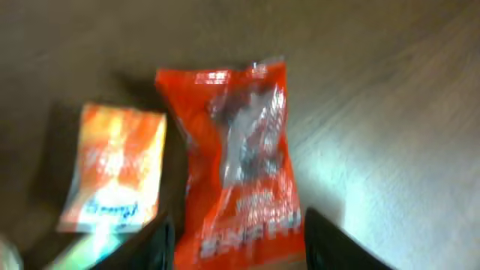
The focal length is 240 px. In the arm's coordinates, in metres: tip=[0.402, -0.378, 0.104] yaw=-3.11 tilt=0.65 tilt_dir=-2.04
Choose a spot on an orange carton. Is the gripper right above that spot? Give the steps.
Orange carton: pixel (112, 172)
Going straight down, the gripper lands at: (199, 194)
Error right in the image ≈ -0.056 m
Error up in the image ≈ 0.015 m
Image right, in the arm's axes = (cos(yaw), sin(yaw)) = (cos(-3.11), sin(-3.11)) = (-1.000, -0.032)
Image up, in the arm's axes = (-sin(yaw), cos(yaw)) = (0.032, -1.000)
Move = error right * image right + error up * image up = -0.056 * (-1.000, -0.032) + 0.015 * (0.032, -1.000) = (0.056, -0.013) m
Target = tip + move = (0.402, -0.378) + (0.056, -0.013) = (0.458, -0.391) m
Length of the move = sqrt(0.056^2 + (-0.013)^2) = 0.057 m
Lined up (within 0.02 m)? 0.057 >= 0.02, so no
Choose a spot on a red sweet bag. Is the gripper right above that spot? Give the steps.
Red sweet bag: pixel (240, 150)
Going straight down, the gripper lands at: (199, 194)
Error right in the image ≈ 0.028 m
Error up in the image ≈ 0.031 m
Image right, in the arm's axes = (cos(yaw), sin(yaw)) = (cos(-3.11), sin(-3.11)) = (-1.000, -0.032)
Image up, in the arm's axes = (-sin(yaw), cos(yaw)) = (0.032, -1.000)
Move = error right * image right + error up * image up = 0.028 * (-1.000, -0.032) + 0.031 * (0.032, -1.000) = (-0.027, -0.032) m
Target = tip + move = (0.402, -0.378) + (-0.027, -0.032) = (0.375, -0.410) m
Length of the move = sqrt((-0.027)^2 + (-0.032)^2) = 0.042 m
Lined up (within 0.02 m)? 0.042 >= 0.02, so no
